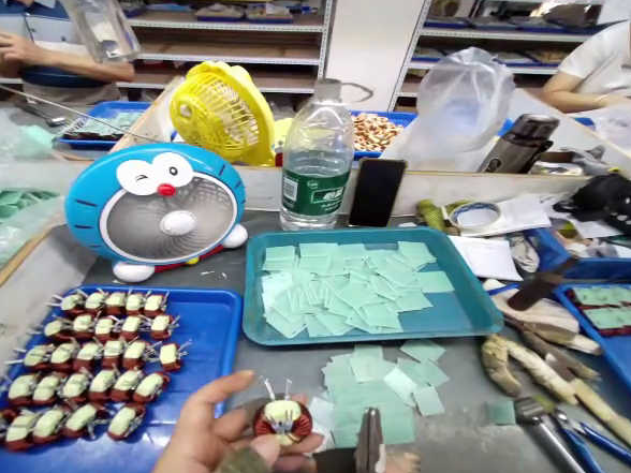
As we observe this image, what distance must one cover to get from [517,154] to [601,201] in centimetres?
16.5

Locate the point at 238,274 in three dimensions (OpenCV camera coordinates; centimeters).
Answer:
(-12.5, 8.1, 53.0)

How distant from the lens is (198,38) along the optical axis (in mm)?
1844

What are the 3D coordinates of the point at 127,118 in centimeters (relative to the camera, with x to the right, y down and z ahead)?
(-49.8, -41.2, 85.8)

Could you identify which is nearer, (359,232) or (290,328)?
(290,328)

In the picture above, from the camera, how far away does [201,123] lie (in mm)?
616

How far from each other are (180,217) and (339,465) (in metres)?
0.381

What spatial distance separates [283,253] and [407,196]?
0.271 meters

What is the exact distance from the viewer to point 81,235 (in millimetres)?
387

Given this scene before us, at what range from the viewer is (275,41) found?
6.095 ft

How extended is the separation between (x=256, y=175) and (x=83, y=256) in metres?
0.332

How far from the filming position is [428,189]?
0.649 meters

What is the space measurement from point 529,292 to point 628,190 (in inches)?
10.83

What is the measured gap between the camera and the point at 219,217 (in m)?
0.496

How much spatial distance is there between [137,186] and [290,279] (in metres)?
0.273

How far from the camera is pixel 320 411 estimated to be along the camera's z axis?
1.265 ft

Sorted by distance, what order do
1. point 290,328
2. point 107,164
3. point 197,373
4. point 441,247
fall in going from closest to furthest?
point 107,164, point 197,373, point 290,328, point 441,247

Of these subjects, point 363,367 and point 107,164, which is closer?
point 107,164

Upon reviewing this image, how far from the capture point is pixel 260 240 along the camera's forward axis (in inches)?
22.61

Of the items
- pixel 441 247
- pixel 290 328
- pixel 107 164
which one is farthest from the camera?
pixel 441 247

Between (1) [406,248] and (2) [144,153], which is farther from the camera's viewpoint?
(1) [406,248]

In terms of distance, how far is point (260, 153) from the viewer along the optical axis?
71.7 cm

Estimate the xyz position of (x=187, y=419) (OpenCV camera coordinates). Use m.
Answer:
(-0.091, 0.172, 0.230)
